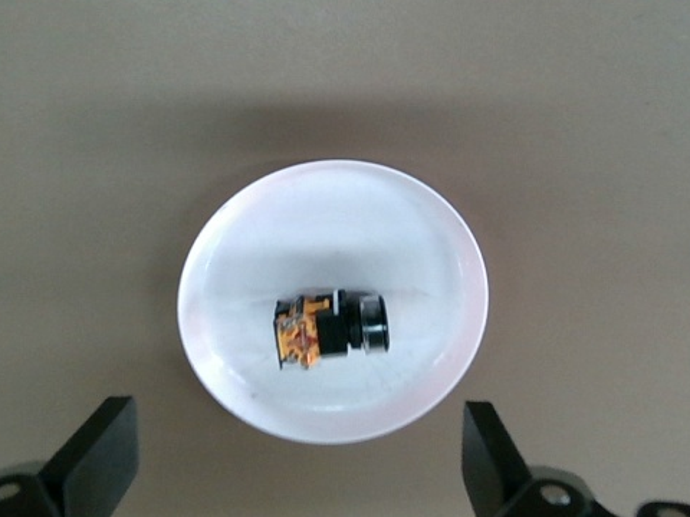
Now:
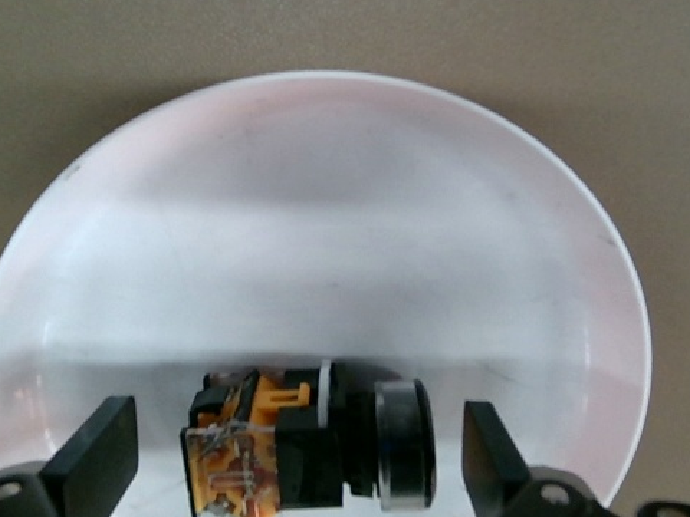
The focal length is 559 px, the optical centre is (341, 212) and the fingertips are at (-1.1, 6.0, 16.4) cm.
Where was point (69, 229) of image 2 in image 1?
[215, 235]
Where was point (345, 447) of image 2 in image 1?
[347, 321]
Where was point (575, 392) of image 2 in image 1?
[457, 299]
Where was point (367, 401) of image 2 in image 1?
[356, 305]
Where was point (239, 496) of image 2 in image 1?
[300, 350]
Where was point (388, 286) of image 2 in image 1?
[364, 251]
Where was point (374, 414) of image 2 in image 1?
[359, 310]
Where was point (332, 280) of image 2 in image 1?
[337, 250]
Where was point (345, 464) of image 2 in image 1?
[348, 332]
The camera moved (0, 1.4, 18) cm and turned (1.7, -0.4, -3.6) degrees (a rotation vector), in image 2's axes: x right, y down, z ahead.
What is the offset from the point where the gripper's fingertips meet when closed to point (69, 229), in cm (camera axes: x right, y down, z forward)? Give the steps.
In image 1: (215, 235)
Lens distortion: small
Corrected for the turn = (215, 235) rotated by (-1.7, 0.4, 3.6) degrees = (217, 244)
Shift in x = 217 − 69 = 148 px
Pixels from centre = 217 − 341 = -124 px
Depth = (focal length × move right − pixels from centre × move ahead) ÷ shift = (559 × 0 − (-124) × 18) ÷ 148 = (0 − (-2232)) ÷ 148 = 2232 ÷ 148 = 15.1 cm
Right of the camera = (x − centre x) × depth ÷ focal length = (69 − 341) × 15.1 ÷ 559 = -7.3 cm
Down from the camera = (y − centre y) × depth ÷ focal length = (229 − 212) × 15.1 ÷ 559 = 0.5 cm
Offset = (right, down, depth) − fingertips = (-7.3, 0.5, 15.1) − (-1.1, 6.0, 16.4) = (-6.2, -5.5, -1.3) cm
Would closing now pinch that exact spot? no
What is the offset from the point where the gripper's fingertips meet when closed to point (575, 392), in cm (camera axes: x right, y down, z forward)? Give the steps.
In image 1: (457, 299)
Lens distortion: small
Corrected for the turn = (457, 299) rotated by (-1.7, 0.4, 3.6) degrees = (455, 324)
Shift in x = 455 − 575 = -120 px
Pixels from centre = 455 − 341 = 114 px
Depth = (focal length × move right − pixels from centre × move ahead) ÷ shift = (559 × 0 − 114 × 18) ÷ (-120) = (0 − 2052) ÷ (-120) = -2052 ÷ (-120) = 17.1 cm
Right of the camera = (x − centre x) × depth ÷ focal length = (575 − 341) × 17.1 ÷ 559 = 7.2 cm
Down from the camera = (y − centre y) × depth ÷ focal length = (392 − 212) × 17.1 ÷ 559 = 5.5 cm
Offset = (right, down, depth) − fingertips = (7.2, 5.5, 17.1) − (-1.1, 6.0, 16.4) = (8.3, -0.5, 0.7) cm
Would closing now pinch that exact spot? no
